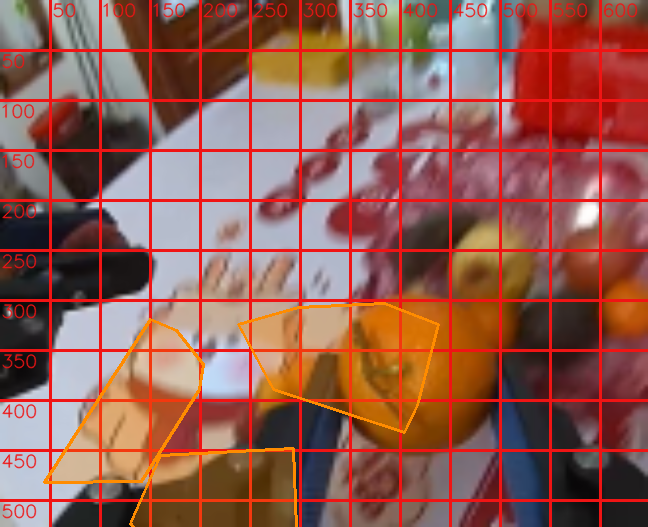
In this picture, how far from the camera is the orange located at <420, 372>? Roughly 99 mm.
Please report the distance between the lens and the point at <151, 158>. The point at <151, 158> sits about 702 mm away.
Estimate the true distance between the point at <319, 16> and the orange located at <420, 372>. Close to 2063 mm.
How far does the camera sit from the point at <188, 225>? The depth is 566 mm.
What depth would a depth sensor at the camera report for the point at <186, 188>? The camera is 620 mm from the point at <186, 188>.
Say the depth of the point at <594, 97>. Around 452 mm.
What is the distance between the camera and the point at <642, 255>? It's about 344 mm away.
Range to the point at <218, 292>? It's about 484 mm away.
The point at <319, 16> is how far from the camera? Somewhere near 1861 mm.
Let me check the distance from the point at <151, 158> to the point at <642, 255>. I'd say 666 mm.
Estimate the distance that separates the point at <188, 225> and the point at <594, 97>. That's roughly 498 mm.
